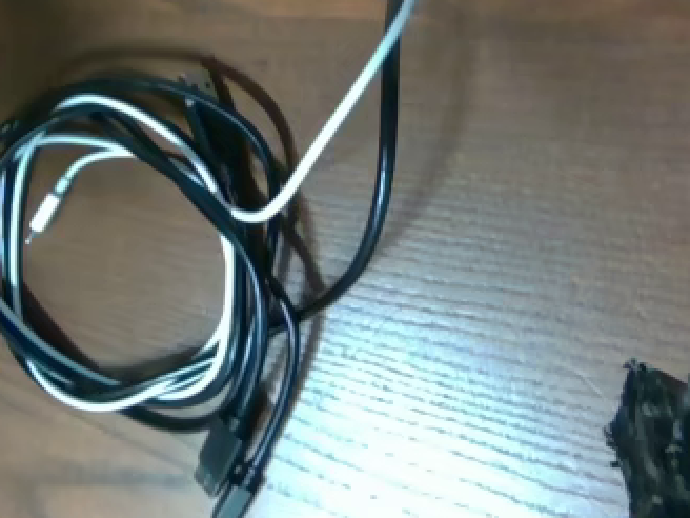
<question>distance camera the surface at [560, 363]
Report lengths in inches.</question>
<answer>Looks like 9 in.</answer>
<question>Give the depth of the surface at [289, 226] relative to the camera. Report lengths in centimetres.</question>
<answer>Maybe 24 cm.</answer>
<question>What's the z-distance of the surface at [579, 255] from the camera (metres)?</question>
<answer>It's about 0.22 m away.</answer>
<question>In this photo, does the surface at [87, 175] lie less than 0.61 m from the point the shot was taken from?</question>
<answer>yes</answer>
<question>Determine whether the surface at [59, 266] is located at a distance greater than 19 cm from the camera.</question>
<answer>yes</answer>
